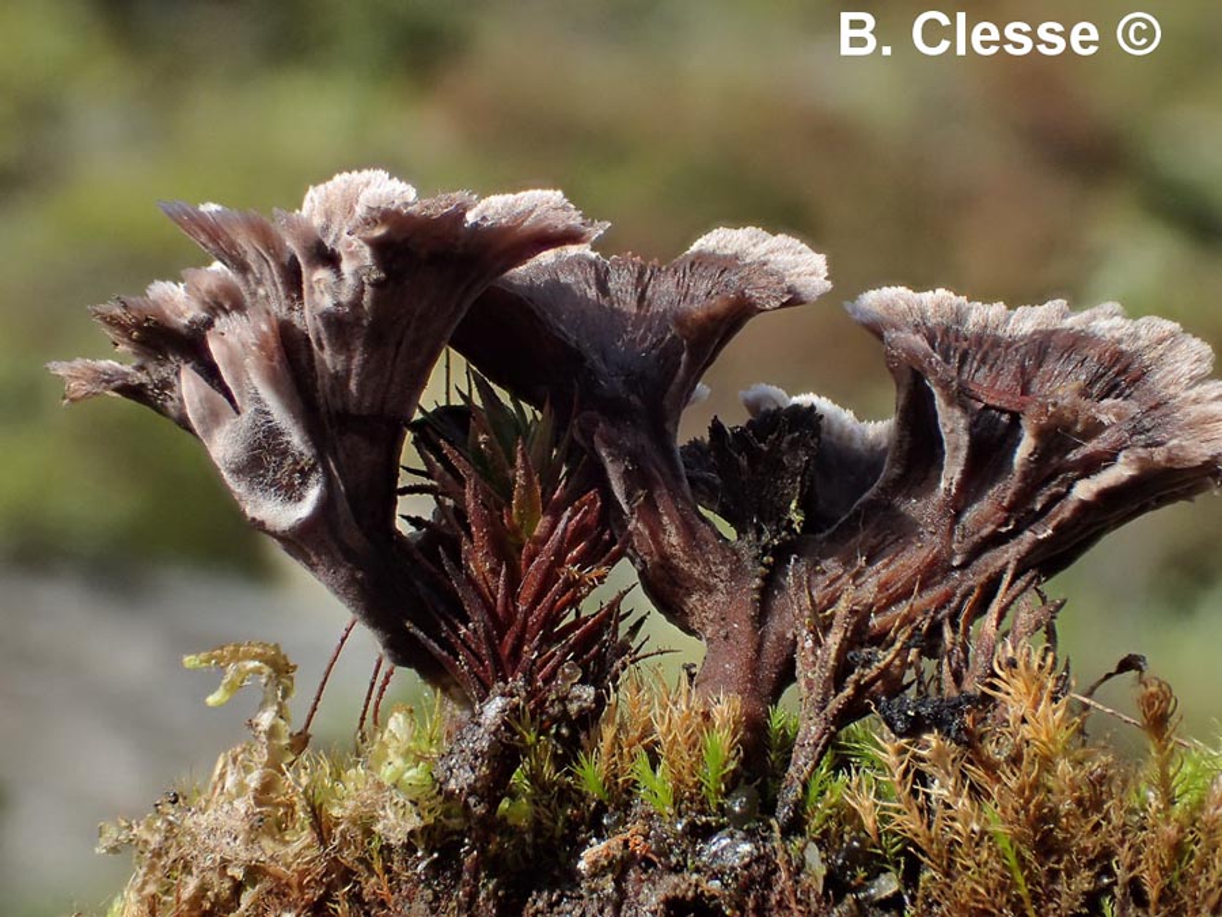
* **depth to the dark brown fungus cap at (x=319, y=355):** 8cm
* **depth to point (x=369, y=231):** 8cm
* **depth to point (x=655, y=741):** 8cm
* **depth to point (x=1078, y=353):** 8cm
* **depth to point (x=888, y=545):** 9cm
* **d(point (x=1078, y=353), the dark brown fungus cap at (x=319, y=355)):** 4cm
